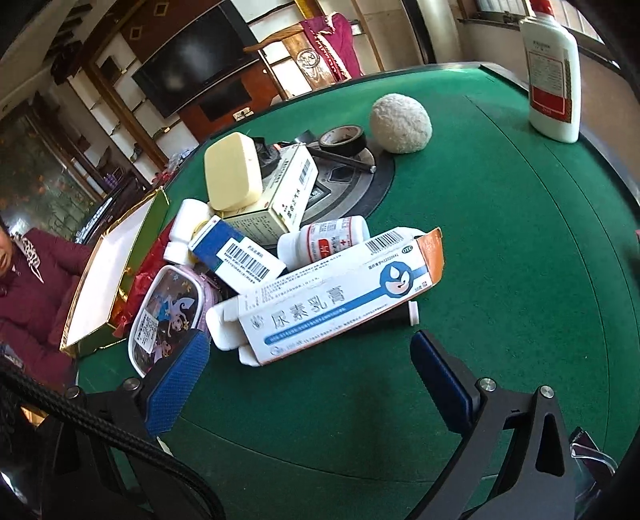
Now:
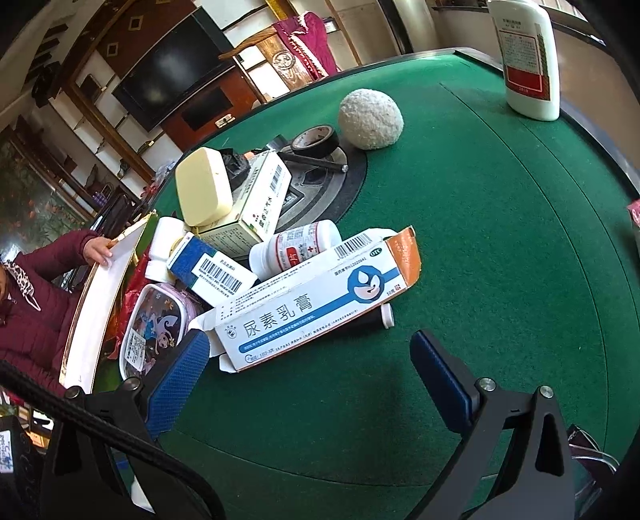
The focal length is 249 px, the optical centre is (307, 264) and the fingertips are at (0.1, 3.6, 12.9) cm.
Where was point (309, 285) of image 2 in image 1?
[343, 277]
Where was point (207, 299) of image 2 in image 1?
[231, 284]
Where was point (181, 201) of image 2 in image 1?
[208, 184]
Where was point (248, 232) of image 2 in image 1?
[276, 221]
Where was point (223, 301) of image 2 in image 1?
[248, 288]
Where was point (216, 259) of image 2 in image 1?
[243, 244]
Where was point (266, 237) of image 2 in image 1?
[293, 228]
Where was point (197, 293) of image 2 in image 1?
[220, 276]
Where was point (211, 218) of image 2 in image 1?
[240, 203]
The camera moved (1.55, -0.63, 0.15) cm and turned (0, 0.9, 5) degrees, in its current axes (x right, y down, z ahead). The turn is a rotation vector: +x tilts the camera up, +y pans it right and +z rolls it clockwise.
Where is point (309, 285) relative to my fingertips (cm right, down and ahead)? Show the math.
In image 1: (343, 277)
Lens distortion: small
Corrected for the turn = (343, 277) rotated by (0, -0.9, -5) degrees = (340, 274)
Disparity in x = 340 − 309 = 31 px
Pixels from centre = 340 − 307 = 33 px
Depth = (focal length × move right − pixels from centre × move ahead) ÷ disparity = (249 × 1.55 − 33 × 0.15) ÷ 31 = (385.95 − 4.95) ÷ 31 = 381 ÷ 31 = 12.3 cm
Right of the camera = (x − centre x) × depth ÷ focal length = (309 − 307) × 12.3 ÷ 249 = 0.1 cm
Down from the camera = (y − centre y) × depth ÷ focal length = (285 − 264) × 12.3 ÷ 249 = 1.0 cm
From the fingertips = (right, down, depth) − fingertips = (0.1, 1.0, 12.3) − (0.1, 3.6, 12.9) = (0.0, -2.6, -0.6) cm
Would closing now pinch that exact spot? no
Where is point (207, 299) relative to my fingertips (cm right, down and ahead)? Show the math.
In image 1: (231, 284)
Lens distortion: too large to triangulate
Estimated depth ≈ 14.8 cm
Right of the camera ≈ -6.4 cm
Down from the camera ≈ 2.2 cm
From the fingertips = (right, down, depth) − fingertips = (-6.4, 2.2, 14.8) − (0.1, 3.6, 12.9) = (-6.5, -1.4, 1.9) cm
Would closing now pinch that exact spot? no
